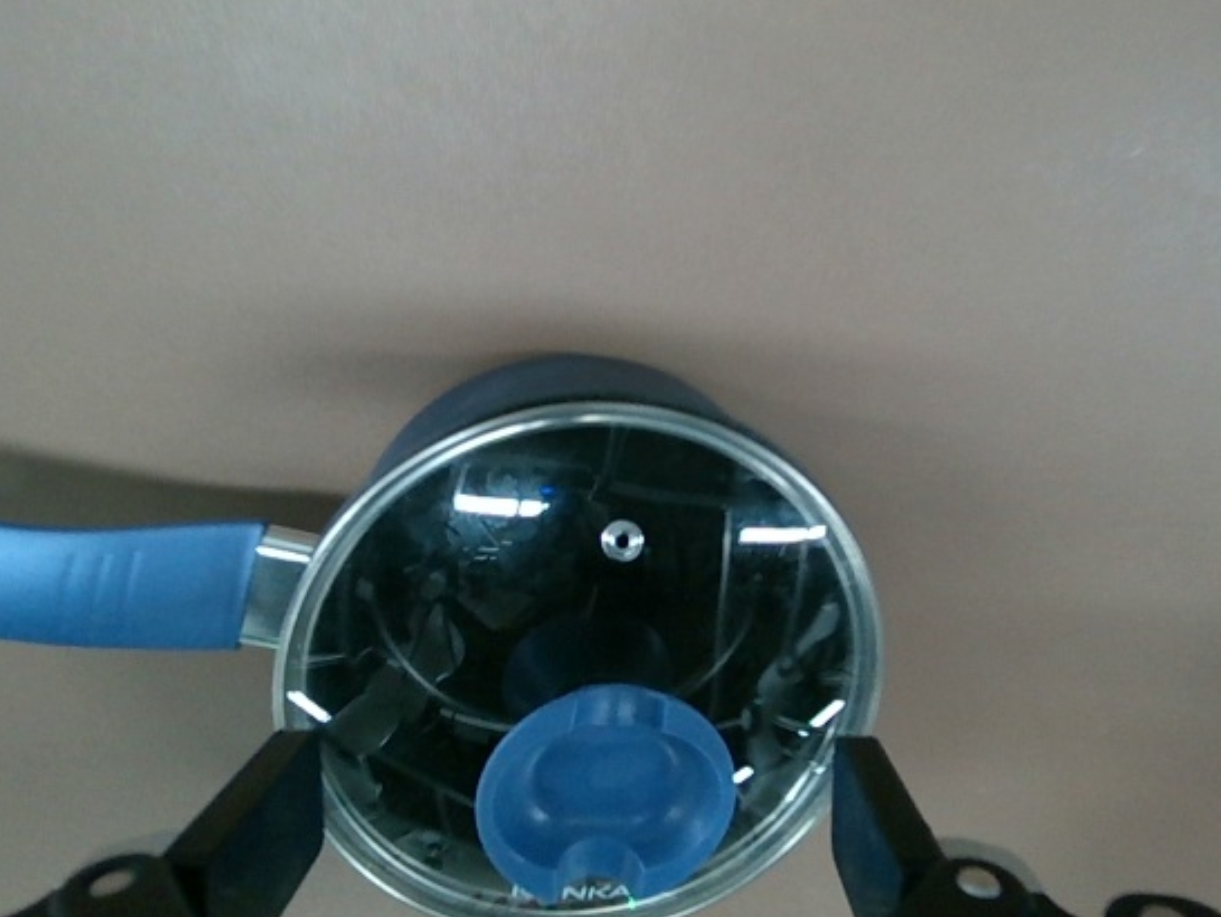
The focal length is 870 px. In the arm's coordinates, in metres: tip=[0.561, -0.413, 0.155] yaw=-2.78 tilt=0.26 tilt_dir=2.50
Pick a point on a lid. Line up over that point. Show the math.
Lid: pixel (562, 549)
Spot straight below the gripper: (556, 566)
Gap right in the picture ~ 0.002 m
Gap up in the picture ~ 0.005 m
Picture right, in the arm's axes = (cos(yaw), sin(yaw)) = (cos(-2.78), sin(-2.78)) = (-0.935, -0.354)
Picture up, in the arm's axes = (-sin(yaw), cos(yaw)) = (0.354, -0.935)
Move = gap right * picture right + gap up * picture up = 0.002 * (-0.935, -0.354) + 0.005 * (0.354, -0.935) = (0.000, -0.005) m
Target = tip + move = (0.561, -0.413) + (0.000, -0.005) = (0.561, -0.418) m
Length of the move = sqrt(0.000**2 + (-0.005)**2) = 0.005 m
Lined up before moving (within 0.02 m)? 0.005 < 0.02, so yes
